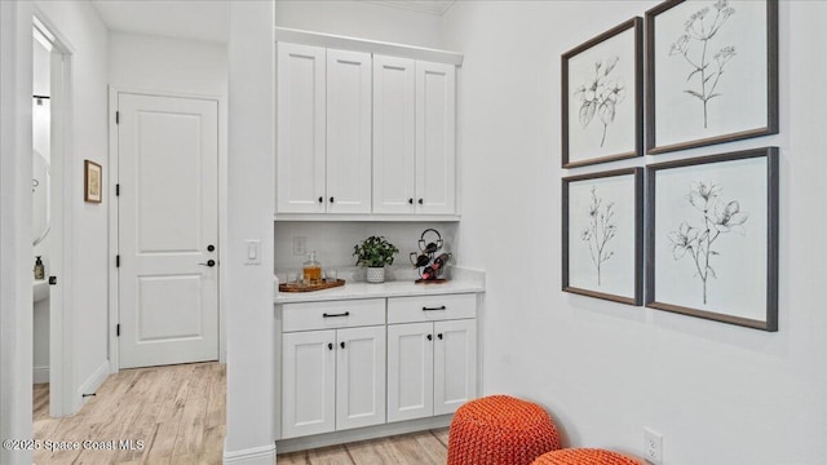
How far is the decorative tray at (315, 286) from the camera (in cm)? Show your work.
Opposite edges: (278, 288), (345, 283)
True size ≈ 38.7 cm
Size in pixels = √((345 − 278)² + (288 − 283)²) = 67 px
Focal length ≈ 470 px
Distance from the camera = focal length × true size ÷ size in pixels = 470 × 38.7 ÷ 67 = 271.5 cm
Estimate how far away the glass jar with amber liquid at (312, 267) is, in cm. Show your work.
Opposite edges: (312, 251), (312, 283)
True size ≈ 19.6 cm
Size in pixels = 283 − 251 = 32 px
Distance from the camera = focal length × true size ÷ size in pixels = 470 × 19.6 ÷ 32 = 287.9 cm
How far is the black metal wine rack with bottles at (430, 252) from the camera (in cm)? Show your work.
Opposite edges: (430, 228), (430, 282)
True size ≈ 36.9 cm
Size in pixels = 282 − 228 = 54 px
Distance from the camera = focal length × true size ÷ size in pixels = 470 × 36.9 ÷ 54 = 321.2 cm
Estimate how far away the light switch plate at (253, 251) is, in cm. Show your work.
Opposite edges: (253, 239), (252, 264)
True size ≈ 12.8 cm
Size in pixels = √((253 − 252)² + (264 − 239)²) = 25 px
Distance from the camera = focal length × true size ÷ size in pixels = 470 × 12.8 ÷ 25 = 240.6 cm
